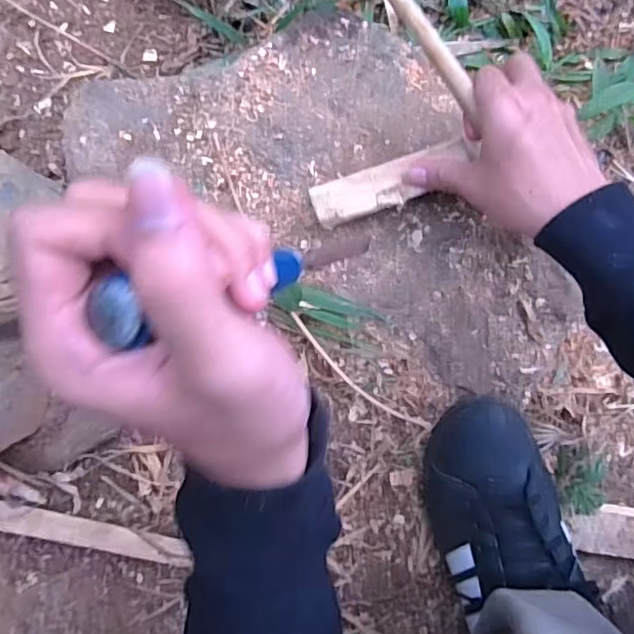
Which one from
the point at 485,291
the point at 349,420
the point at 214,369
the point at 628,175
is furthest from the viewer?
the point at 628,175

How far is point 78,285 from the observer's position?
177mm

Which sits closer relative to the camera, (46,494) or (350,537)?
(46,494)

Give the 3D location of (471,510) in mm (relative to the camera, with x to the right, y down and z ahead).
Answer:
(125, 149, 465)

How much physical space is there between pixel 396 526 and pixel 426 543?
1.28 inches

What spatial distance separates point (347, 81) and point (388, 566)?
0.413 m

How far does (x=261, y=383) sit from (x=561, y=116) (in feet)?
0.813

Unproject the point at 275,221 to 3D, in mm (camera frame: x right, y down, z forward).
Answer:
(-30, -77, 454)

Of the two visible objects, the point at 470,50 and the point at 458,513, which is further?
the point at 470,50

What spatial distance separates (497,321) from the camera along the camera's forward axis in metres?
0.449

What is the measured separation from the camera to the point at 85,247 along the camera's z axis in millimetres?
171

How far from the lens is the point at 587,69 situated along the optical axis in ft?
1.930

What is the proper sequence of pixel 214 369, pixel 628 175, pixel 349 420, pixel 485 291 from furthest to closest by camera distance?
1. pixel 628 175
2. pixel 349 420
3. pixel 485 291
4. pixel 214 369

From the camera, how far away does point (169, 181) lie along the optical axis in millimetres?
154

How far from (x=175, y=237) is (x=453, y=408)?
36.8 cm

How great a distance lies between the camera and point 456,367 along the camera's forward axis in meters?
0.465

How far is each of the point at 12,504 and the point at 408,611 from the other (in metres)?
0.331

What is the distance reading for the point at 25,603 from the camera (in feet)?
1.623

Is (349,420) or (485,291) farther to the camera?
(349,420)

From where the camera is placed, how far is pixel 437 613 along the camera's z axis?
541 mm

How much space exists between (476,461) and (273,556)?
21.9 centimetres

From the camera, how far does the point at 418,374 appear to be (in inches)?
18.74

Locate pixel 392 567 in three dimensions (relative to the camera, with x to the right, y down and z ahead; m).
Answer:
(0.071, 0.214, 0.532)
